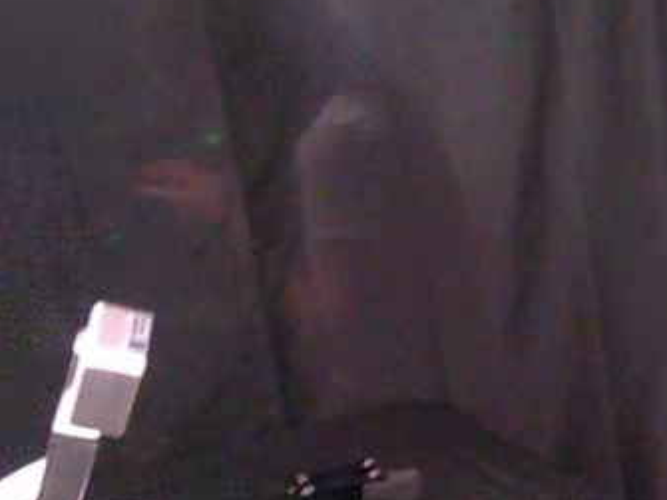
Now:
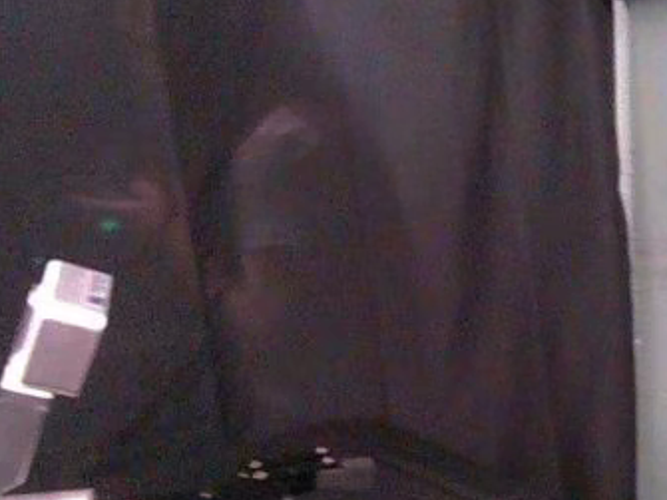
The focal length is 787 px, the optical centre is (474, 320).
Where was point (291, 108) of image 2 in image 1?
[347, 97]
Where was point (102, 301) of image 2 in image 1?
[142, 344]
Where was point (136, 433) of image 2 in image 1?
[203, 419]
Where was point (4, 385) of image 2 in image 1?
[56, 426]
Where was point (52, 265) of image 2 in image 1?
[96, 308]
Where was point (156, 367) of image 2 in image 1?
[220, 357]
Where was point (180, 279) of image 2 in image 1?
[240, 271]
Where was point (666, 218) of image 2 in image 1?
out of view
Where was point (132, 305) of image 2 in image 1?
[195, 298]
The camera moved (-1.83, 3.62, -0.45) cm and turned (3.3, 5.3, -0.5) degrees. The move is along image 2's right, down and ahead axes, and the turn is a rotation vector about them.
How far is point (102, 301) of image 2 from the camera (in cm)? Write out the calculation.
In image 1: (142, 344)
Lens distortion: small
With the camera's turn undone = (142, 344) rotated by (-3.3, -5.3, 0.5) degrees = (51, 388)
Disparity in y = 388 - 301 = 87 px
Pixels from centre = 388 - 320 = 68 px
Depth = (focal length * move down - pixels from centre * move ahead) / disparity = (787 * 3.62 - 68 * (-0.45)) / 87 = (2848.94 - (-30.6)) / 87 = 2879.54 / 87 = 33.1 cm
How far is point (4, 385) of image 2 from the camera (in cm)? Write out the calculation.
In image 1: (56, 426)
Lens distortion: small
With the camera's turn undone = (56, 426) rotated by (-3.3, -5.3, 0.5) degrees = (-48, 476)
Disparity in y = 476 - 385 = 91 px
Pixels from centre = 476 - 320 = 156 px
Depth = (focal length * move down - pixels from centre * move ahead) / disparity = (787 * 3.62 - 156 * (-0.45)) / 91 = (2848.94 - (-70.2)) / 91 = 2919.14 / 91 = 32.1 cm
